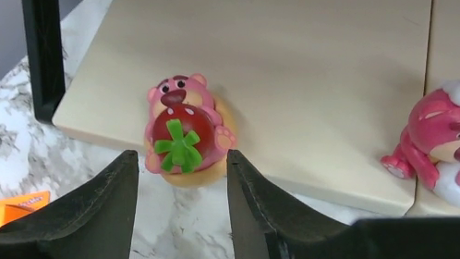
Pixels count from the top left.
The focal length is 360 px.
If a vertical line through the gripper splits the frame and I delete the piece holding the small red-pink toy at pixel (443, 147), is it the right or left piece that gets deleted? Right
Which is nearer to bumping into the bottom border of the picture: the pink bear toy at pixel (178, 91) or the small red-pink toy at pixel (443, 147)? The small red-pink toy
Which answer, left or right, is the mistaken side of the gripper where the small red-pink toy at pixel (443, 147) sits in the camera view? Left
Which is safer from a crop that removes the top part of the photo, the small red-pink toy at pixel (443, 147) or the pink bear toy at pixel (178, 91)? The small red-pink toy
